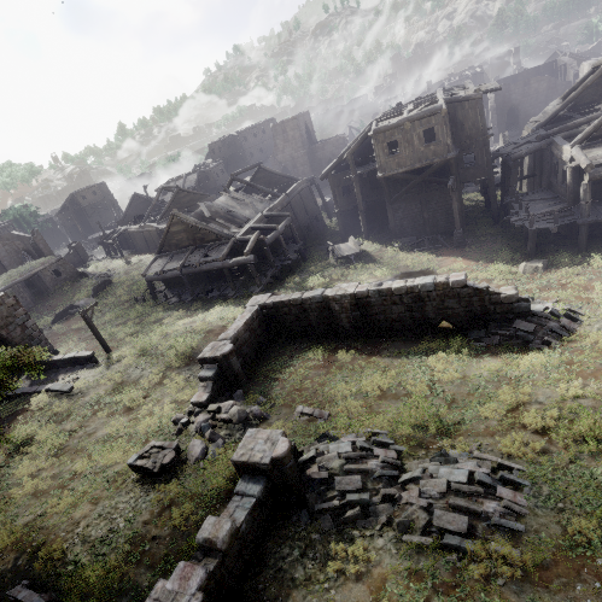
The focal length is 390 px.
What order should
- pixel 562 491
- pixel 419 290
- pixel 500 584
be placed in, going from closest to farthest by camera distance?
pixel 500 584
pixel 562 491
pixel 419 290

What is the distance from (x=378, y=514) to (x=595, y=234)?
73.5 ft

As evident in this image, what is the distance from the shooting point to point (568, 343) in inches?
589

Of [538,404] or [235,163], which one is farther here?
[235,163]

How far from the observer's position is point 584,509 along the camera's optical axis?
27.5 feet

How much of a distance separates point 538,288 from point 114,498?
20.8m

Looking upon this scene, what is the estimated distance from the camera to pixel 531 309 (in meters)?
16.9

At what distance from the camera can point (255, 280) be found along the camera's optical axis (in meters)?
28.1

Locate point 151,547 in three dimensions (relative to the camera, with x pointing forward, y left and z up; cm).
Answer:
(1046, 437, -718)

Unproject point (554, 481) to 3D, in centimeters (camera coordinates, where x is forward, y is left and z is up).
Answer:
(918, -598, -431)

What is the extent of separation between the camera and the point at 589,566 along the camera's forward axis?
23.7ft

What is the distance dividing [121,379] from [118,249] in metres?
35.2

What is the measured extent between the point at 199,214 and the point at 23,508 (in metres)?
23.9

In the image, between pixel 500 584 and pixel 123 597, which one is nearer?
pixel 500 584

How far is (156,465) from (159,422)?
133 inches

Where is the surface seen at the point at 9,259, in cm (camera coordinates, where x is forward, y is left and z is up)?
(4317, 3376, 467)

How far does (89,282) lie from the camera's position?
1559 inches

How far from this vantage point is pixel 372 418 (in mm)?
13105

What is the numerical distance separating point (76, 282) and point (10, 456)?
28.2m

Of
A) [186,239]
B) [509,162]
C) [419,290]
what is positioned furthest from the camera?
[186,239]

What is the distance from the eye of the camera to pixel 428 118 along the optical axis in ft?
87.5

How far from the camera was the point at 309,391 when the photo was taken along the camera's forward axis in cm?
1597

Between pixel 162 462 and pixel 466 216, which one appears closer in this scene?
pixel 162 462
